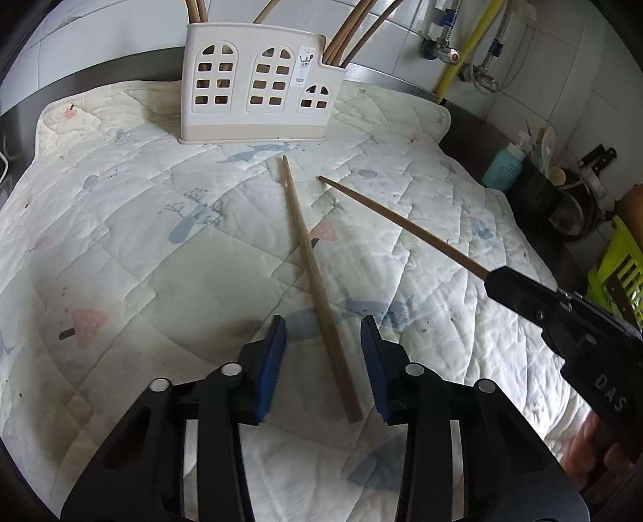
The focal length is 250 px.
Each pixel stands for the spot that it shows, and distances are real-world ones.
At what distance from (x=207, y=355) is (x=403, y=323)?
0.117 m

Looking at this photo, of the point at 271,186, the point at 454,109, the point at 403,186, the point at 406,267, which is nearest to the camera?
the point at 406,267

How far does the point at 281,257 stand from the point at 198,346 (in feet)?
0.249

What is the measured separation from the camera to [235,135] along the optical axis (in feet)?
0.800

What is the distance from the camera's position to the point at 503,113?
414 mm

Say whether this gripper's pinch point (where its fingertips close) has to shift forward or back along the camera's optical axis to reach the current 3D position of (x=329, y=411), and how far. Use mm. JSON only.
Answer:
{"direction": "back", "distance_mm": 26}

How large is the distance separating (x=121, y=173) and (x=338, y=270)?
8.87 inches

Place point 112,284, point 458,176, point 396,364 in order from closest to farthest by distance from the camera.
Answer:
point 396,364, point 112,284, point 458,176

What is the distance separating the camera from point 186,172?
191 millimetres

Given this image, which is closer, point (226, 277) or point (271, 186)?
point (226, 277)

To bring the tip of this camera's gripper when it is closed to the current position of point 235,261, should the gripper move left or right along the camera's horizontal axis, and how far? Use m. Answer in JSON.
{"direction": "left", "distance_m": 0.055}

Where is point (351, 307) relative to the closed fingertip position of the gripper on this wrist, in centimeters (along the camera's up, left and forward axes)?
(0.6, -1.7, 1.7)

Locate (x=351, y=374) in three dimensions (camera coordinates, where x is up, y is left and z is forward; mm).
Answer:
(-61, -15, 121)

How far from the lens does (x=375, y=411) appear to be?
0.109 metres

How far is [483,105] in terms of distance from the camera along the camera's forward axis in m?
0.429

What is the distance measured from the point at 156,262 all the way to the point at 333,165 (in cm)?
20.6

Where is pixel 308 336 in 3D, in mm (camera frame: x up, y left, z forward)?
(-41, 8, 128)

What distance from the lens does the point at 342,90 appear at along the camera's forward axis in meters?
0.325

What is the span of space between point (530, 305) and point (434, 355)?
71mm

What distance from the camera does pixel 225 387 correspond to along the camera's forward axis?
6.6 cm

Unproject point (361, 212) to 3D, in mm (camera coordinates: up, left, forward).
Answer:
(42, -32, 214)

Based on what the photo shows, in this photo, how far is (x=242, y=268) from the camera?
0.476ft

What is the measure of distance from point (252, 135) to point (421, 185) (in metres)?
0.218

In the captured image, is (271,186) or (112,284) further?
(271,186)

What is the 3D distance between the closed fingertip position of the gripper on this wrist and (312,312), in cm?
1.1

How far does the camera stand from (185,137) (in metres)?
0.222

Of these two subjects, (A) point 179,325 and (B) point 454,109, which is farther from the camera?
(B) point 454,109
